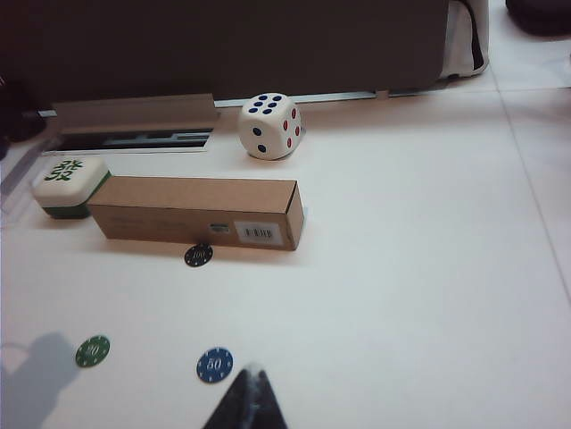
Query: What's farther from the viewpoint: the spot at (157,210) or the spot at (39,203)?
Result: spot at (39,203)
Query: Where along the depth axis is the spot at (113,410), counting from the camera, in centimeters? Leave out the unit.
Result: 41.3
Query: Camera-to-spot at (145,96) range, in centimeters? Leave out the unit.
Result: 83.7
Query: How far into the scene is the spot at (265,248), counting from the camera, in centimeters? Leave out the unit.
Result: 53.8
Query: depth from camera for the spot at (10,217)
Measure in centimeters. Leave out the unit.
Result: 68.9
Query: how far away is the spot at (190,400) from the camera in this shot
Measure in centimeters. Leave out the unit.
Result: 40.7
